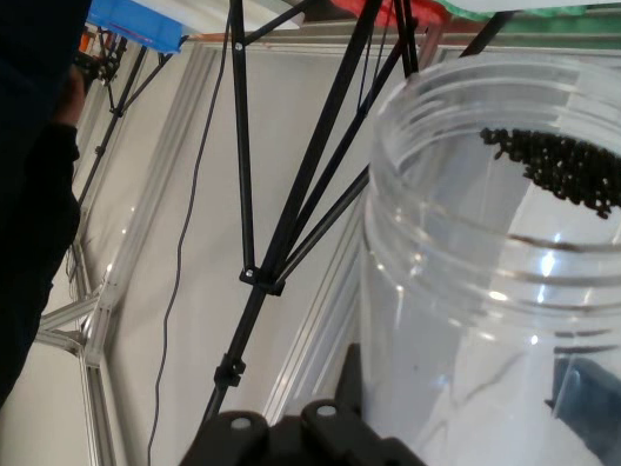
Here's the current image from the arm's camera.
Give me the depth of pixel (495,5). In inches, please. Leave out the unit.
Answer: 29.7
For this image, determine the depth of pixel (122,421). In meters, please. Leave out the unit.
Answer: 2.640
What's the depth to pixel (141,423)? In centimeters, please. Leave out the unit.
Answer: 240.2
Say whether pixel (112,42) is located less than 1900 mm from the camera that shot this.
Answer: No.
